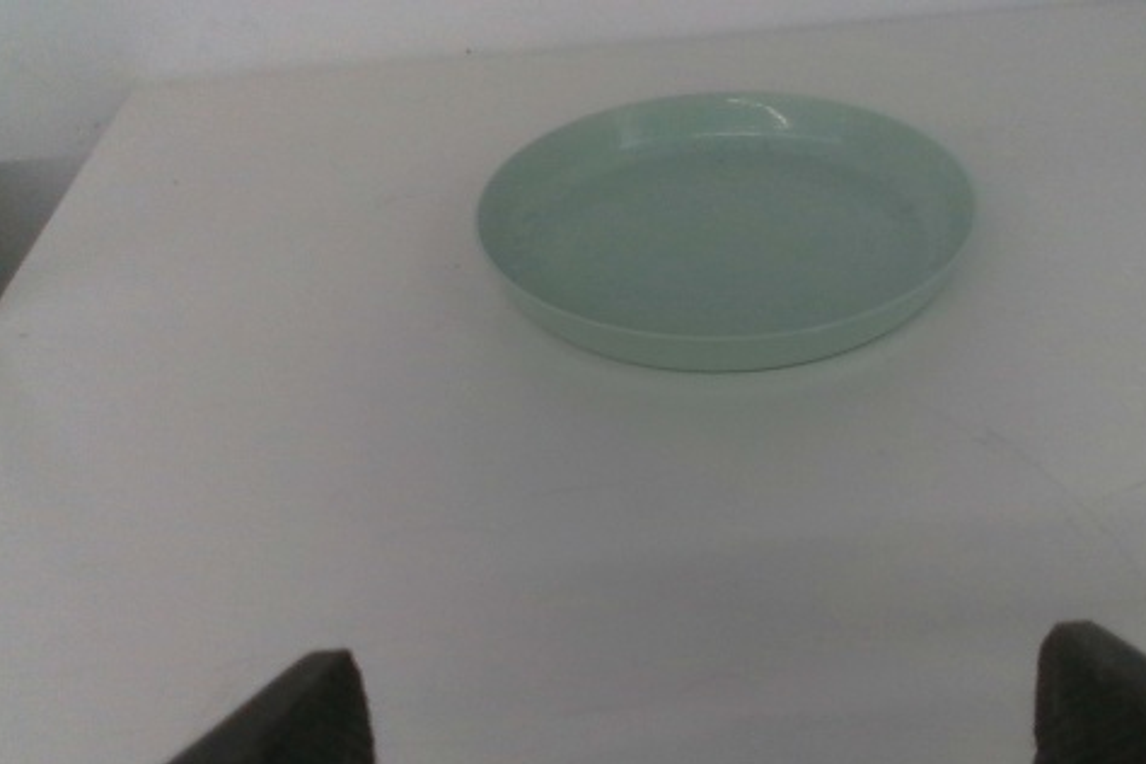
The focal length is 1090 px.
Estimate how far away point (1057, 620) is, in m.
0.275
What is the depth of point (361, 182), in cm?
48.1
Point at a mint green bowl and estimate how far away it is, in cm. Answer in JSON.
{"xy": [728, 228], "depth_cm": 43.1}
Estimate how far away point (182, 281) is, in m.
0.425
